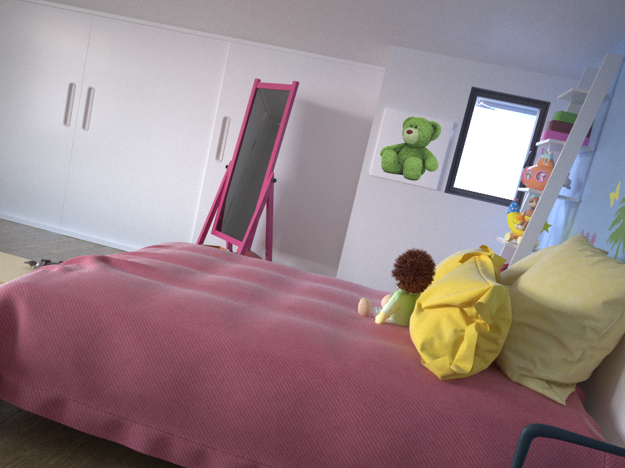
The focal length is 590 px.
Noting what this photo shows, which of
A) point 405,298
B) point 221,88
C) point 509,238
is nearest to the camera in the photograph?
point 405,298

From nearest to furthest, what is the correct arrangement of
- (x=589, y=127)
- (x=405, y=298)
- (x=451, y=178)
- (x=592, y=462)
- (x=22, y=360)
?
(x=592, y=462)
(x=22, y=360)
(x=405, y=298)
(x=589, y=127)
(x=451, y=178)

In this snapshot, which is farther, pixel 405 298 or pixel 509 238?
pixel 509 238

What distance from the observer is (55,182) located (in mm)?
4786

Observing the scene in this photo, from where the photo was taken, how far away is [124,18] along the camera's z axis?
4.54 meters

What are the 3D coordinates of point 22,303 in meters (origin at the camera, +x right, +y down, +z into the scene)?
(-0.92, 0.22, 1.85)

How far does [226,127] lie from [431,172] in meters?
1.60

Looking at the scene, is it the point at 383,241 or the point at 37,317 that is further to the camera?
the point at 383,241

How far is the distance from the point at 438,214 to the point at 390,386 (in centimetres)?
235

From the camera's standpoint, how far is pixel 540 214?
10.3ft

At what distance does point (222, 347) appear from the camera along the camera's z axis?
178 centimetres

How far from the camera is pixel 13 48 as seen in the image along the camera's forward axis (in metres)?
4.75

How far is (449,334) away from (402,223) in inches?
83.7

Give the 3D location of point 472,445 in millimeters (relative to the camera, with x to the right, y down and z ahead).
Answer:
(443, 587, 1632)

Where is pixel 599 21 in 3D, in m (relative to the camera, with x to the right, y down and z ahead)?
(1.44, -1.07, 3.07)

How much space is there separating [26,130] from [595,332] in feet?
14.7

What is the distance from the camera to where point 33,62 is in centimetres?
473

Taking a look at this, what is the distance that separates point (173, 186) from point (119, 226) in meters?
0.56

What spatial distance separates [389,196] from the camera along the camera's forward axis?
13.0 ft

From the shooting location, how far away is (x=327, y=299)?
8.20 feet

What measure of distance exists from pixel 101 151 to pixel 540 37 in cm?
325

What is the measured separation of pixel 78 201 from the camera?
4766mm

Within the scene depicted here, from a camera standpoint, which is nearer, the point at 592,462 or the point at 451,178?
the point at 592,462
